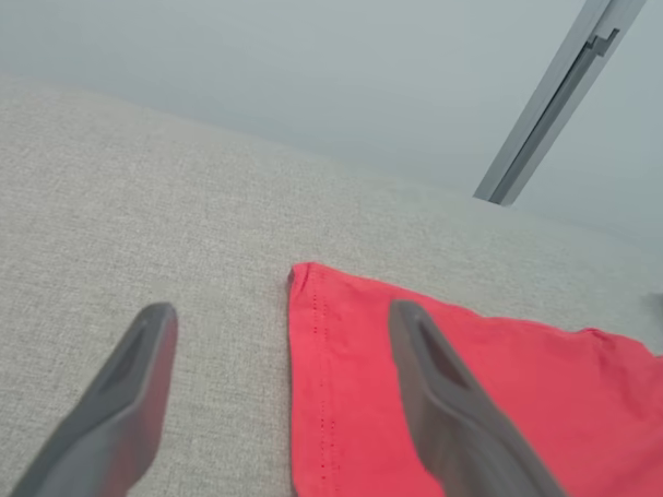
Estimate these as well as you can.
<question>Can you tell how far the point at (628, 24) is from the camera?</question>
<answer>approximately 682 mm</answer>
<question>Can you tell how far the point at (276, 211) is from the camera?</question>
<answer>approximately 333 mm</answer>
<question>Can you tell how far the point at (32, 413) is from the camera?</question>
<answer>approximately 174 mm</answer>
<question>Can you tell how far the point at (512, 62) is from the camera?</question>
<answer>approximately 682 mm</answer>
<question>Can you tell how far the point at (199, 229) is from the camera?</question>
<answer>approximately 289 mm</answer>
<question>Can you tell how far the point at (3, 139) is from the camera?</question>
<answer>approximately 307 mm</answer>
